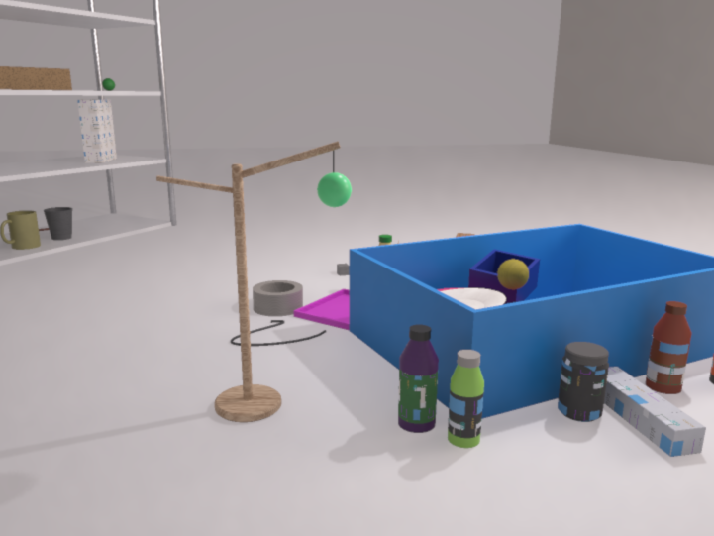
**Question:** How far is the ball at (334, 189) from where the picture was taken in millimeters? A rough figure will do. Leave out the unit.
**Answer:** 820

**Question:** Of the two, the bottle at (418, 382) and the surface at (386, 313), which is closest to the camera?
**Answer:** bottle at (418, 382)

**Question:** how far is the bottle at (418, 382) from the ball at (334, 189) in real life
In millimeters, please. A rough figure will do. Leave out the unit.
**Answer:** 286

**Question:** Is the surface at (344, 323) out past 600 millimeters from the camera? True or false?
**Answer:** true

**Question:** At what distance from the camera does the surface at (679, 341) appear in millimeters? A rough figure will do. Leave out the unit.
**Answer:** 949

